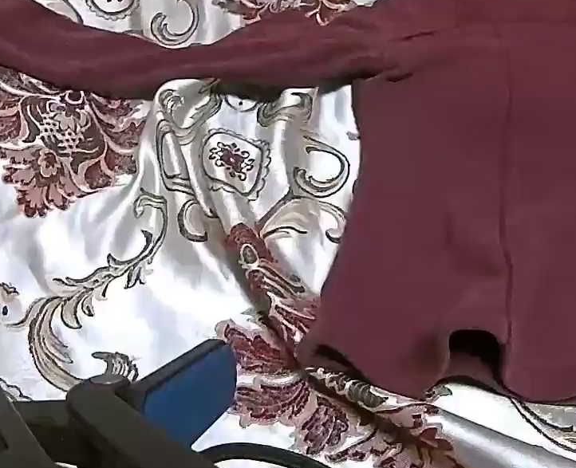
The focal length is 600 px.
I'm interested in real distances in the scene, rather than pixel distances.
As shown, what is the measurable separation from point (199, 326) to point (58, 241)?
4.51 inches

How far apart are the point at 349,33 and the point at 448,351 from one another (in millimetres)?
341

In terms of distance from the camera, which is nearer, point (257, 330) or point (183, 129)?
point (257, 330)

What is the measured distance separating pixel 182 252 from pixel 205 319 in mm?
58

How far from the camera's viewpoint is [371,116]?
46.0 centimetres

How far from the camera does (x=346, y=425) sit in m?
0.263

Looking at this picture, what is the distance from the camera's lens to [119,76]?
463 millimetres

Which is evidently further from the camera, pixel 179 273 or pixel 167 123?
pixel 167 123

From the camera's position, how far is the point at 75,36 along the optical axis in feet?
1.510

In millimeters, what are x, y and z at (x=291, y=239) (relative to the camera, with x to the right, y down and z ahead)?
(2, 3, 364)

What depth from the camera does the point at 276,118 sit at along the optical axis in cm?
44.5

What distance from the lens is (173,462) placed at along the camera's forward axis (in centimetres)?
7.6

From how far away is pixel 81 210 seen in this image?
38.6cm

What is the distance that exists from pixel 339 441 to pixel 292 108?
0.273 meters

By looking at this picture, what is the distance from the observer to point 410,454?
243mm

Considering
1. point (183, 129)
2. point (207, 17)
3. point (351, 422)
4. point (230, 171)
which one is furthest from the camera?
point (207, 17)

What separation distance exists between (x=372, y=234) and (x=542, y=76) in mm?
231

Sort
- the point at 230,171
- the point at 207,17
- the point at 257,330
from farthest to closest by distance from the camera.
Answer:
the point at 207,17 → the point at 230,171 → the point at 257,330

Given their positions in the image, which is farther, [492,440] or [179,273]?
[179,273]

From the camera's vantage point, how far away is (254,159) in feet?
1.377

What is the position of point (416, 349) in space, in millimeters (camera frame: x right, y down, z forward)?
(57, 53, 265)

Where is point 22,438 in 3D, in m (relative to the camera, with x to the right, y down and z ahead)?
(-0.041, 0.030, 0.079)

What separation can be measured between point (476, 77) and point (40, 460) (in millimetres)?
467
